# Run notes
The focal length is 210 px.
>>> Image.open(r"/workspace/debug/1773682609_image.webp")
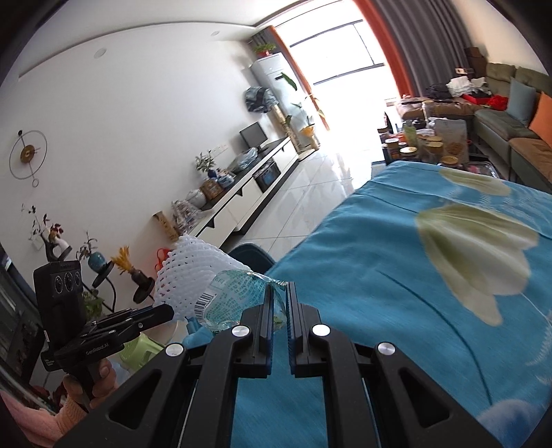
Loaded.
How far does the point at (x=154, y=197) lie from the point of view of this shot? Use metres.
1.74 metres
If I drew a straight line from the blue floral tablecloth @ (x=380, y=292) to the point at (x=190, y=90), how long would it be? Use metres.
2.84 metres
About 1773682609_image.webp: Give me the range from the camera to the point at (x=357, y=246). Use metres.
0.22 metres
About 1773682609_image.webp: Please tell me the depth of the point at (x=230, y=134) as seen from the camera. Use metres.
2.49 metres
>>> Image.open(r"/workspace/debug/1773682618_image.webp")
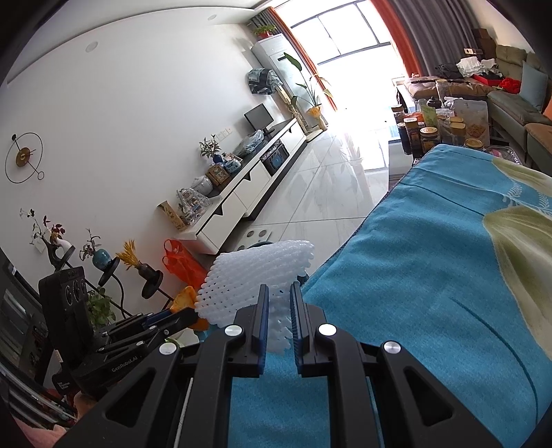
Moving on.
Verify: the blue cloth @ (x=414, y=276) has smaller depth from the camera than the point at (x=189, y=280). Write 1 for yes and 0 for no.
1
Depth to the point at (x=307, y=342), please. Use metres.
0.08 metres
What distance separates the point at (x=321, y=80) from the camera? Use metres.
2.71 metres
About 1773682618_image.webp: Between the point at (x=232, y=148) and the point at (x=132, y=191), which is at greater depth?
The point at (x=232, y=148)
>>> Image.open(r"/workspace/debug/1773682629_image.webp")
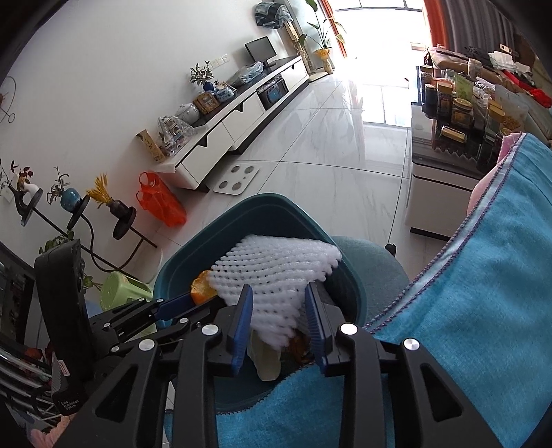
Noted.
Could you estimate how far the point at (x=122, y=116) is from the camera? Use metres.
1.09 metres
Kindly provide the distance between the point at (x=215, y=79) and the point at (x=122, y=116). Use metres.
1.00 metres
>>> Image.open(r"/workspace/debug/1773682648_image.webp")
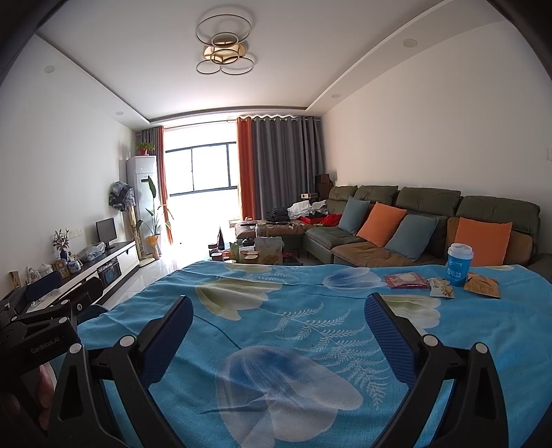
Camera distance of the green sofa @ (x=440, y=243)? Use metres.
1.22 metres
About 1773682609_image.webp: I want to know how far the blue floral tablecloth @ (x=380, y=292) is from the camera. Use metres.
0.17 metres
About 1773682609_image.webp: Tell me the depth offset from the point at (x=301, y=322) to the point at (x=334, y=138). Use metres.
3.19 metres
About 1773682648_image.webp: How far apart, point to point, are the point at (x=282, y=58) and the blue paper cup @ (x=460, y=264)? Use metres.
2.50 metres
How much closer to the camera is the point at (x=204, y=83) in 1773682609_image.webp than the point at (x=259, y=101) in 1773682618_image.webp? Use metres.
0.51 metres
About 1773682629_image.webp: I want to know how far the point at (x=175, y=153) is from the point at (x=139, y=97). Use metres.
0.63 metres
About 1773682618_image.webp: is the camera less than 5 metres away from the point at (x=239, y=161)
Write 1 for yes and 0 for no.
1
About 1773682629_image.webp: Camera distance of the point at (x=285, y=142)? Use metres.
1.60 metres
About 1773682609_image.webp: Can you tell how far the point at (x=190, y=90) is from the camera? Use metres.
1.97 metres
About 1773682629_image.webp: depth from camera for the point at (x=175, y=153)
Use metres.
1.39 metres
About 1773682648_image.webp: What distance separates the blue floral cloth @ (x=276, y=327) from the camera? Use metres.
0.26 metres
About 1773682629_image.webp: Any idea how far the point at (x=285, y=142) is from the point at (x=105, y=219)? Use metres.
1.55 metres
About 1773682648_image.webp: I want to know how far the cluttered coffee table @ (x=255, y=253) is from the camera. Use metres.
1.24 metres
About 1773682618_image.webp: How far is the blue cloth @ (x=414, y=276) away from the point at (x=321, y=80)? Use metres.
3.70 metres
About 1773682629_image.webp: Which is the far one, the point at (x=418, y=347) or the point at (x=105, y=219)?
The point at (x=105, y=219)
